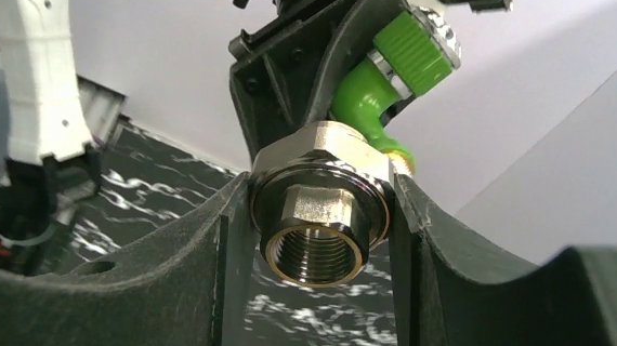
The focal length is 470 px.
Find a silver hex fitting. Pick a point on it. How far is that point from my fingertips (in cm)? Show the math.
Where the fingertips would meet: pixel (322, 183), depth ≈ 14.9 cm
Silver hex fitting: pixel (322, 177), depth ≈ 11.9 cm
Ahead = object depth - fingertip depth = 11.9 - 14.9 = -3.0 cm
Right of the fingertips ≈ 0.1 cm
Down from the fingertips ≈ -0.5 cm
Straight-line distance = sqrt(ahead^2 + right^2 + down^2) = sqrt((-3.0)^2 + 0.1^2 + (-0.5)^2) = 3.0 cm
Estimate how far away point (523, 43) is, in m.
0.837
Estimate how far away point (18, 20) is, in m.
0.428
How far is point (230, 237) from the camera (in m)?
0.108
